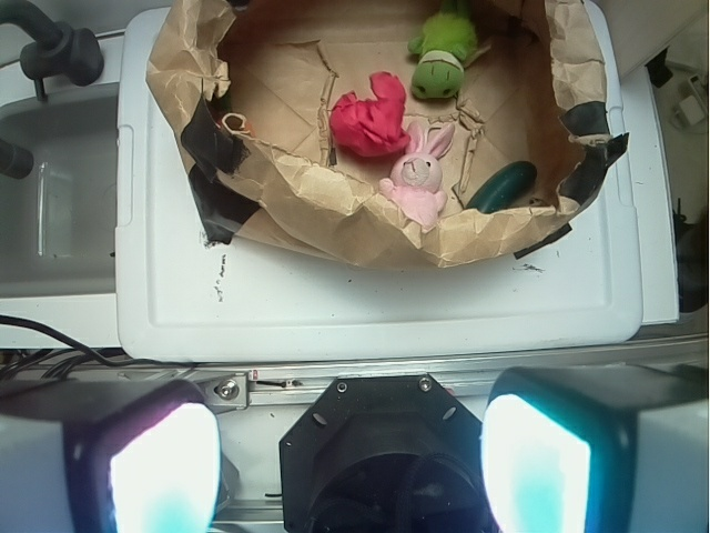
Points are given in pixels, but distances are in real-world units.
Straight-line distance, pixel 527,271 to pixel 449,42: 19 cm.
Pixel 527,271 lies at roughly 29 cm from the camera.
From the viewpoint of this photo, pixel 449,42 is 27 cm away.
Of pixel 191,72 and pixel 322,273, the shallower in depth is pixel 191,72.
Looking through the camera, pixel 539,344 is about 28 cm away.
